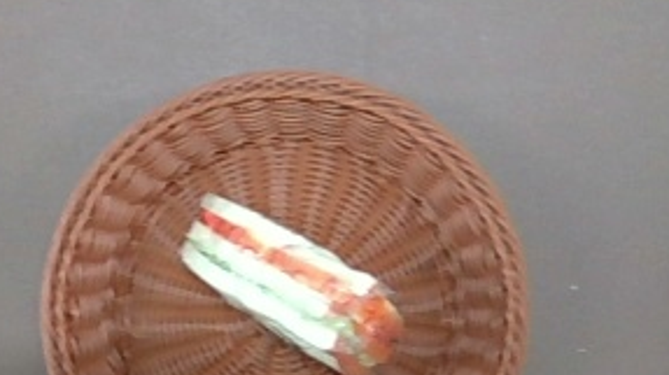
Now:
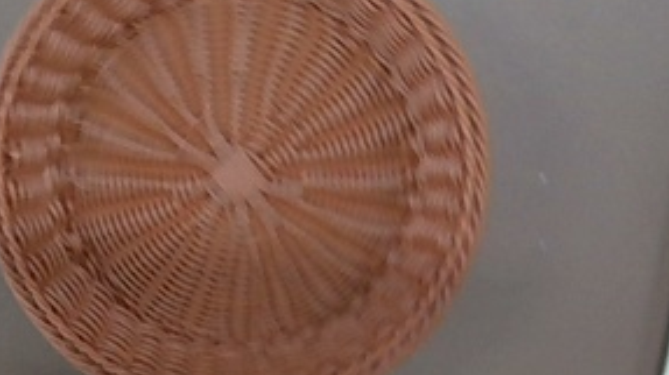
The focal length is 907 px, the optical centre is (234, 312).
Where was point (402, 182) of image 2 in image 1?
[442, 305]
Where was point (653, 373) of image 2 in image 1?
out of view
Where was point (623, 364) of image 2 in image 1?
out of view
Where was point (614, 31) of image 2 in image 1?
[625, 146]
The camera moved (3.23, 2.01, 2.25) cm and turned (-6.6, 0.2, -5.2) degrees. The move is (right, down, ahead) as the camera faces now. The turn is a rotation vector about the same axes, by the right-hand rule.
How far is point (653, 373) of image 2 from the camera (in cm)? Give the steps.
In image 1: out of view, so can't triangulate
Depth by eye ≈ 60.0 cm
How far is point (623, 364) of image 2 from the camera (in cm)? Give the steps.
In image 1: out of view, so can't triangulate
Depth by eye ≈ 59.9 cm
